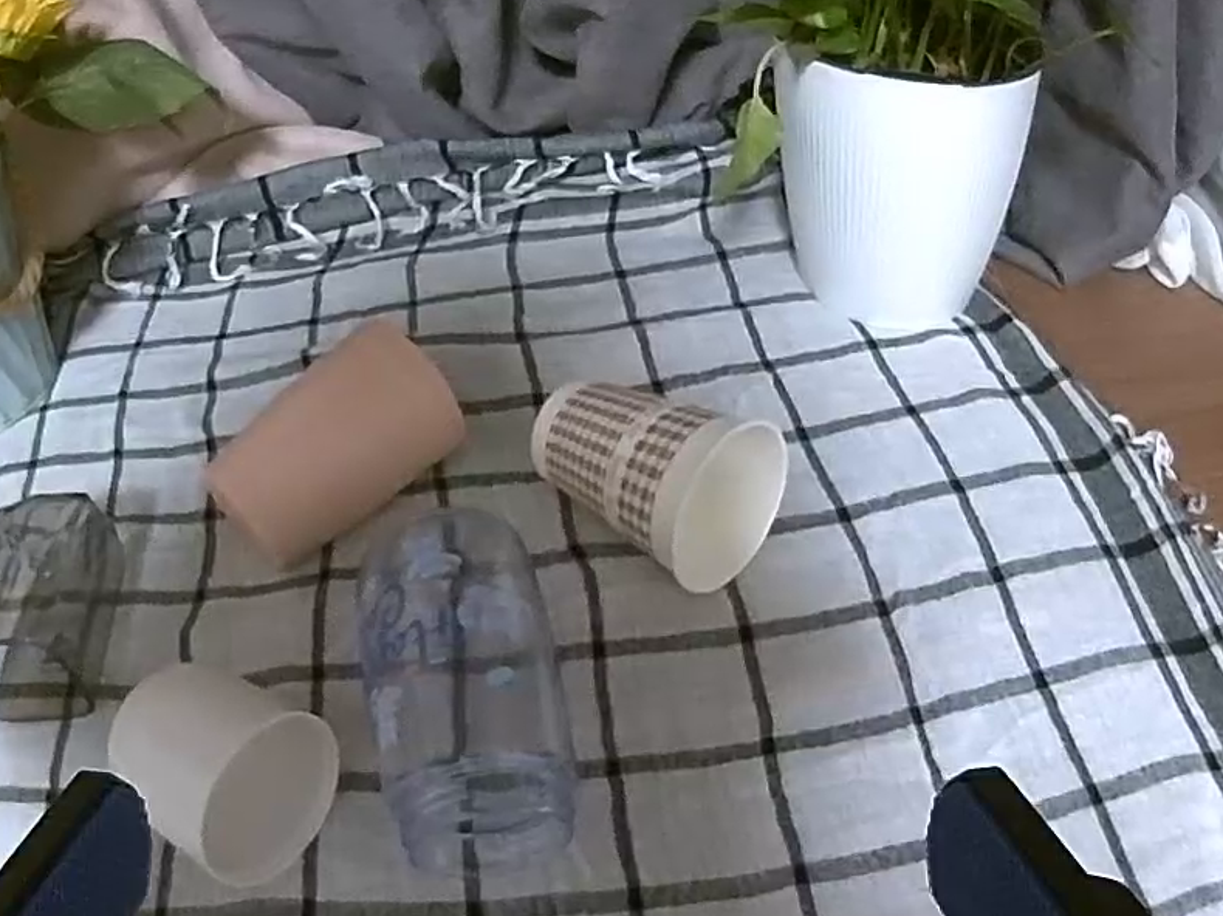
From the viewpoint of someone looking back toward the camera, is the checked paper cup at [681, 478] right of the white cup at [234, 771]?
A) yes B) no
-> B
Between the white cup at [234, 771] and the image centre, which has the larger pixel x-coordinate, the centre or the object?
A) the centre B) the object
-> A
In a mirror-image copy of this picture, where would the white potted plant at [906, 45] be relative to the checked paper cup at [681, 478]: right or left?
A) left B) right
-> A
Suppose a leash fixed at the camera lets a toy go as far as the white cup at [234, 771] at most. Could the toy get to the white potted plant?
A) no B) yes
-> A
